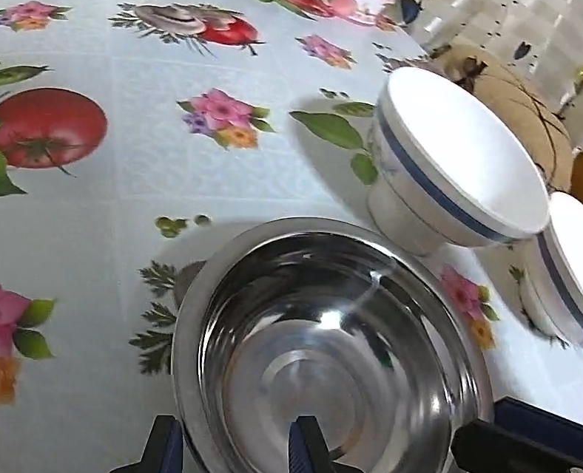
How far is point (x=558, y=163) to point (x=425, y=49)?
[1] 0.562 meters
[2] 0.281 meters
[2] 0.281 meters
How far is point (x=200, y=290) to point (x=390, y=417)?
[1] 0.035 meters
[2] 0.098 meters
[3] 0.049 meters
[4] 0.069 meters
[2] 0.098 meters
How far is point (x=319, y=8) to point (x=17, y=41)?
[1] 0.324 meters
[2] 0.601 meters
[1] 0.324 meters
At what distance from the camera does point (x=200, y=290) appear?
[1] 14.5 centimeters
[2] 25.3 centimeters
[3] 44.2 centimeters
[1] 14.5 centimeters
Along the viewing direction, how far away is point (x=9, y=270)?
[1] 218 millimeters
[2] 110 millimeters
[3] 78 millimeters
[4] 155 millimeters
[4] 155 millimeters
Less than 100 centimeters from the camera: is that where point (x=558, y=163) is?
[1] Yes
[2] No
[1] Yes
